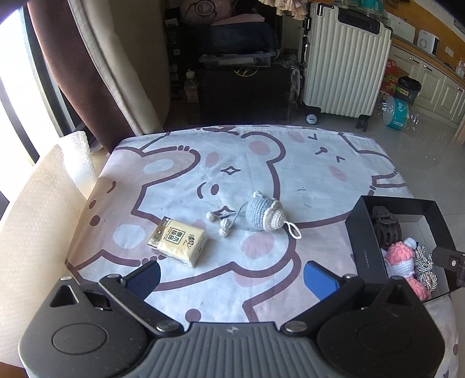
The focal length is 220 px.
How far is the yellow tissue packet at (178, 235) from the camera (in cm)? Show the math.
Real size ~ 5.4 cm
Opposite edges: (170, 258), (184, 223)
Apparent size = sqrt((184 - 170)**2 + (258 - 223)**2) = 38 px
Distance = focal length * real size / apparent size = 220 * 5.4 / 38 = 31.3 cm
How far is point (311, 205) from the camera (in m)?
0.357
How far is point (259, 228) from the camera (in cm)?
31.0
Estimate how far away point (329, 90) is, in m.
0.711
